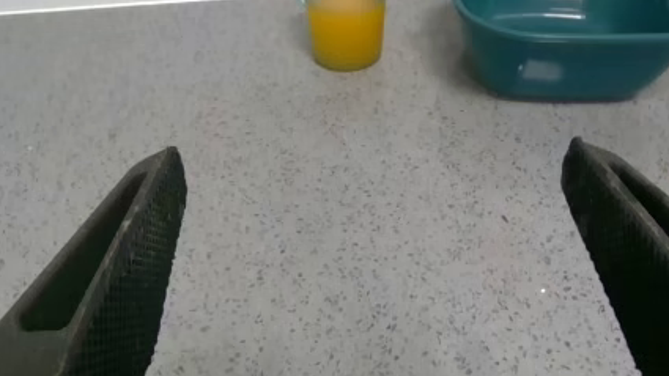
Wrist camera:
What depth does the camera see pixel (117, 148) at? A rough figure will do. Pixel (117, 148) sits 17 inches from the camera.
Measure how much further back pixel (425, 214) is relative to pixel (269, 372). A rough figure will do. The depth of pixel (425, 214) exceeds that of pixel (269, 372) by 3 inches.
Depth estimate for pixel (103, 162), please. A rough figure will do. Pixel (103, 162) is at a depth of 17 inches.
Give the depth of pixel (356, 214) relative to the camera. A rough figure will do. Pixel (356, 214) has a depth from the camera of 14 inches.
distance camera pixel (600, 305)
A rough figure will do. From the lens, pixel (600, 305) is about 12 inches away.
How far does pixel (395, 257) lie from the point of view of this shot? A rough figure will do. Relative to the camera, pixel (395, 257) sits at a depth of 13 inches.
